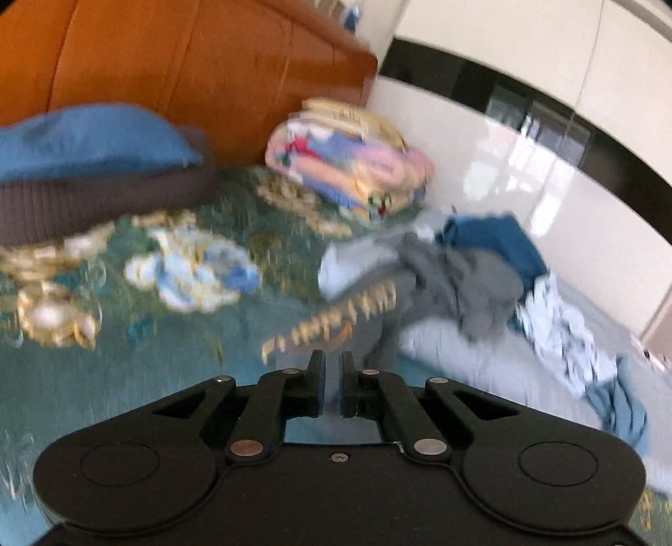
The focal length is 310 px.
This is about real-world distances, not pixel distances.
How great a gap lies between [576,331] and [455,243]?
276 millimetres

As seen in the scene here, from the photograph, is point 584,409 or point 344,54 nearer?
point 584,409

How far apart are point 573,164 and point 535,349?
1345 mm

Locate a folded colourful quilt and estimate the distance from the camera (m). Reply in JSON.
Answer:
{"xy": [349, 168], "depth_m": 0.815}

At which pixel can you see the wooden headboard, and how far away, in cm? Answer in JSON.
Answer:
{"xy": [189, 63], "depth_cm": 51.3}

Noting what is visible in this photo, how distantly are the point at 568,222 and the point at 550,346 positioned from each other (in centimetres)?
126.1

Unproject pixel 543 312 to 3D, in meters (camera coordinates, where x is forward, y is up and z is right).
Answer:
(0.466, -0.057, 0.356)

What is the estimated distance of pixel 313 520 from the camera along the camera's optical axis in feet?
0.131

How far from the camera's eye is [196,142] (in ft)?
1.645

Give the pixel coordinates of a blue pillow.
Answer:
[84, 143]

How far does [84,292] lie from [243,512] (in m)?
0.362

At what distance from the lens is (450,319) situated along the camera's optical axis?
0.393 meters

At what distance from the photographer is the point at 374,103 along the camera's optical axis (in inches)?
61.21

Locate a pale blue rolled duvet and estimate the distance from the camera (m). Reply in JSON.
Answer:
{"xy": [483, 361], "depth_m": 0.361}

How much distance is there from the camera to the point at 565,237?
4.277 feet

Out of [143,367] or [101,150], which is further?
[101,150]

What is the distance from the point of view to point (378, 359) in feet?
1.059

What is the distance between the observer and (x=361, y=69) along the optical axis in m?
1.155

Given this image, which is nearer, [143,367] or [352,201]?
[143,367]

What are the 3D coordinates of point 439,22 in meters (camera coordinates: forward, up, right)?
(1.234, 1.422, 0.544)

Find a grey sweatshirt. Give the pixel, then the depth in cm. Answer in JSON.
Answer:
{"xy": [462, 286], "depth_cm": 38.9}

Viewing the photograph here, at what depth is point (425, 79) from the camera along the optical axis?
1393 mm
